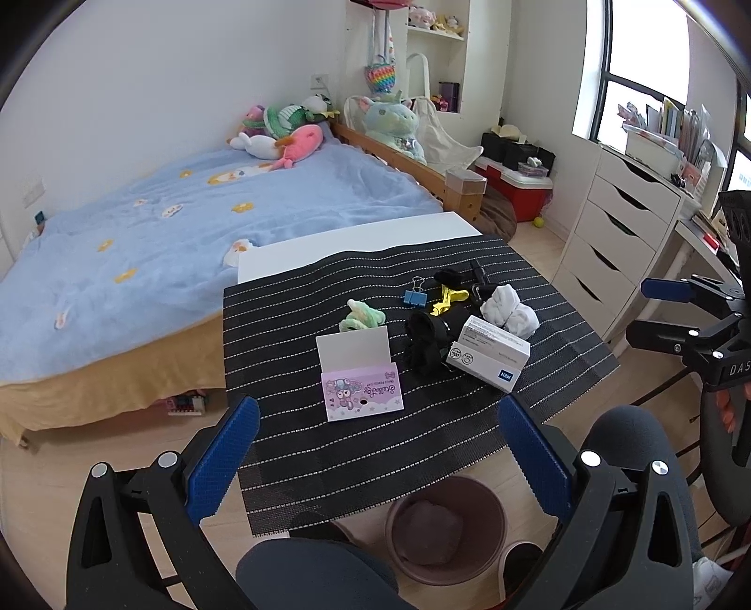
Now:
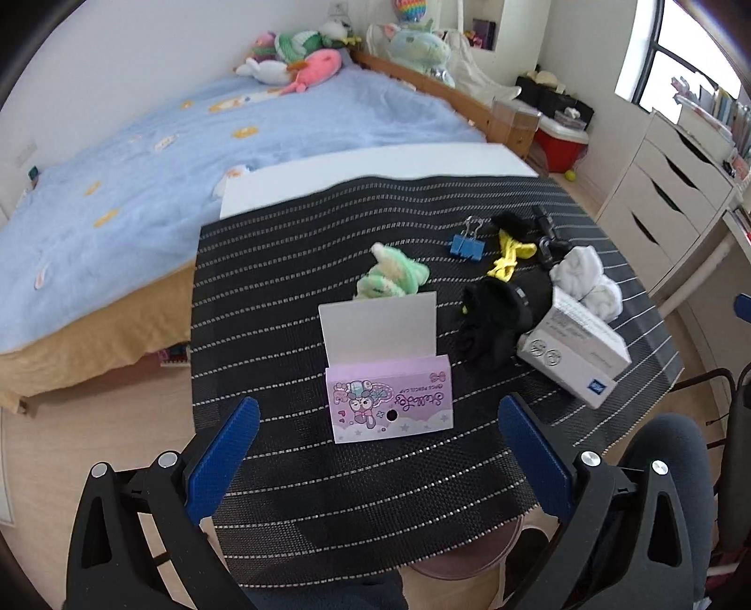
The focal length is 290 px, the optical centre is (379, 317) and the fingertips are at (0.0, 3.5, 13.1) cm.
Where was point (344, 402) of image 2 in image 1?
[333, 393]
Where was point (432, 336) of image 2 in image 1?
[387, 353]
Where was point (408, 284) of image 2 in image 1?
[370, 323]
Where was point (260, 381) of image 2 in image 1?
[276, 390]
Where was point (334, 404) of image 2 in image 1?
[327, 394]
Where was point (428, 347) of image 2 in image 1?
[384, 359]
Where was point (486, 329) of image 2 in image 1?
[418, 345]
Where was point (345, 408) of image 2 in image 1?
[334, 397]
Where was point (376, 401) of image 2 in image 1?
[353, 391]
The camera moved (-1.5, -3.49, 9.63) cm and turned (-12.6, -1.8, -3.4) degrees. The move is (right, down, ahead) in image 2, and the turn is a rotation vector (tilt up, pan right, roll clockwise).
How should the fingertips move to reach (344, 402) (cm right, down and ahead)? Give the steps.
In image 1: (333, 393)
Lens distortion: small
With the camera's turn undone = (333, 393) rotated by (12.6, 1.8, 3.4) degrees = (341, 325)
Parallax in y = 325 − 402 = -77 px
Pixels from centre = 325 − 317 = 8 px
Depth = (focal length × move down − pixels from centre × move ahead) / parallax = (290 × (-3.49) − 8 × 9.63) / (-77) = (-1012.1 − 77.04) / (-77) = -1089.14 / (-77) = 14.1 cm
Right of the camera ≈ -1.8 cm
Down from the camera ≈ 4.3 cm
Offset = (right, down, depth) − fingertips = (-1.8, 4.3, 14.1) − (0.0, 3.5, 13.1) = (-1.8, 0.8, 1.0) cm
Between the fingers? maybe
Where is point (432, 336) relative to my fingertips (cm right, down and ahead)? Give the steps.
In image 1: (387, 353)
Lens distortion: small
With the camera's turn undone = (387, 353) rotated by (12.6, 1.8, 3.4) degrees = (396, 290)
Parallax in y = 290 − 336 = -46 px
Pixels from centre = 290 − 317 = -27 px
Depth = (focal length × move down − pixels from centre × move ahead) / parallax = (290 × (-3.49) − (-27) × 9.63) / (-46) = (-1012.1 − (-260.01)) / (-46) = -752.09 / (-46) = 16.3 cm
Right of the camera = (x − centre x) × depth / focal length = (432 − 379) × 16.3 / 290 = 3.0 cm
Down from the camera = (y − centre y) × depth / focal length = (336 − 317) × 16.3 / 290 = 1.1 cm
Offset = (right, down, depth) − fingertips = (3.0, 1.1, 16.3) − (0.0, 3.5, 13.1) = (3.0, -2.4, 3.2) cm
Between the fingers? no
